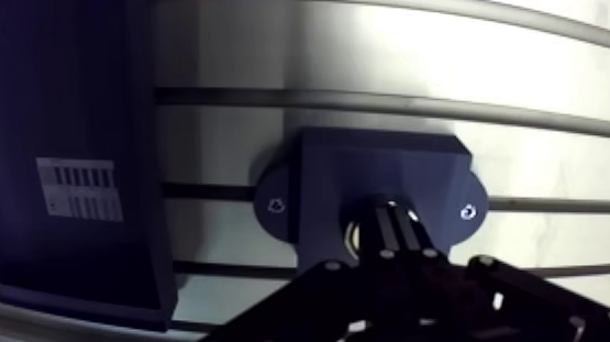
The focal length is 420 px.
Prompt: From this vantage point, how far off is the white barcode label at pixel x=78, y=190? Tell me briefly.
Response: Looks like 20 cm.

Prompt: Range to the spot at x=329, y=100? Answer in a sentence.
Response: The depth is 19 cm.

Prompt: I'd like the distance from the camera to the spot at x=187, y=233. Answer in a sentence.
Response: It's 22 cm away.

Prompt: Which of the spot at x=603, y=207 and the spot at x=541, y=66 is at the greater distance from the camera? Tell me briefly.
Response: the spot at x=603, y=207

